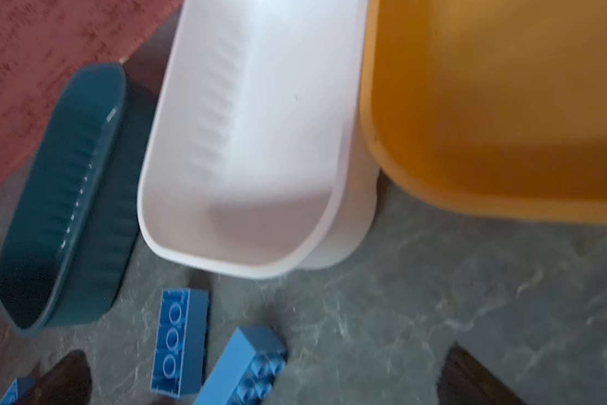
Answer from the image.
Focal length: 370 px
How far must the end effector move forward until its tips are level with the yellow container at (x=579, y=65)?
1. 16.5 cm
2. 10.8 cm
2.

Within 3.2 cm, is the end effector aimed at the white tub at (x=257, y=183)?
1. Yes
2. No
2.

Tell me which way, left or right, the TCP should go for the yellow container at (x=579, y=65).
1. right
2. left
1.

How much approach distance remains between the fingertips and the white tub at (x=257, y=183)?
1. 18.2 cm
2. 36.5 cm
1.

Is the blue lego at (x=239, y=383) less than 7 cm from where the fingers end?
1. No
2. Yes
1.

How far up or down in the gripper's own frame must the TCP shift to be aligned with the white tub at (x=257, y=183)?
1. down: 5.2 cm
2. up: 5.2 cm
1.

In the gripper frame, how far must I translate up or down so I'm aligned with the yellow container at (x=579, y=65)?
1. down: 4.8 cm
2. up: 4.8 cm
2.

